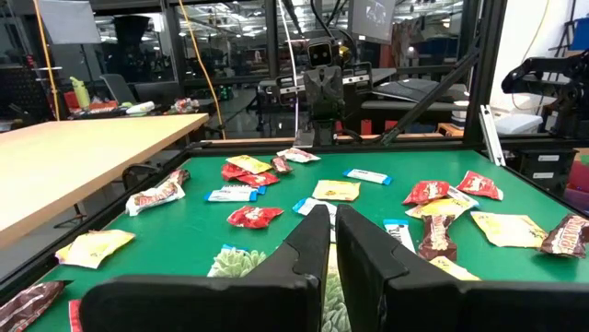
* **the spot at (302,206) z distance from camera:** 496 millimetres
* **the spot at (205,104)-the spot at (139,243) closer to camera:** the spot at (139,243)
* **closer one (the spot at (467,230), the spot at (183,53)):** the spot at (467,230)
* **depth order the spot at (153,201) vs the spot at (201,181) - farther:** the spot at (201,181)
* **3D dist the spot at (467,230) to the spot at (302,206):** 245 millimetres
